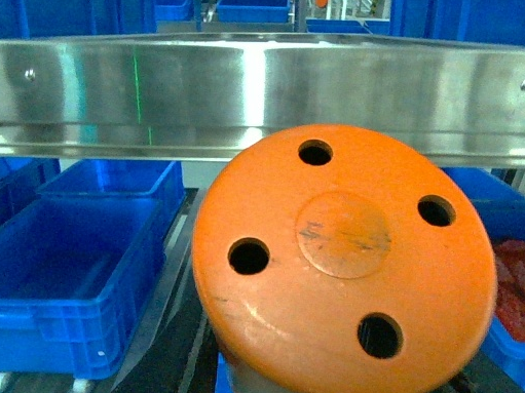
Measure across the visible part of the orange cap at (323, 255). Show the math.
Real size ≈ 4.8 cm
Edge pixels: (207, 197), (483, 335)
Apparent size = √((483 - 207)² + (335 - 197)²) = 309 px
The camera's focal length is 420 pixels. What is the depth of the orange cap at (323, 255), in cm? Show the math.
Distance = focal length × real size / apparent size = 420 × 4.8 / 309 = 6.5 cm
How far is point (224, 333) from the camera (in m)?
0.065
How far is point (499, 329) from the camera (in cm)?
60.7
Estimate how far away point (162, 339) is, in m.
0.076
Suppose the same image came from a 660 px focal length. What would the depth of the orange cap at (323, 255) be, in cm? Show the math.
Distance = focal length × real size / apparent size = 660 × 4.8 / 309 = 10.3 cm
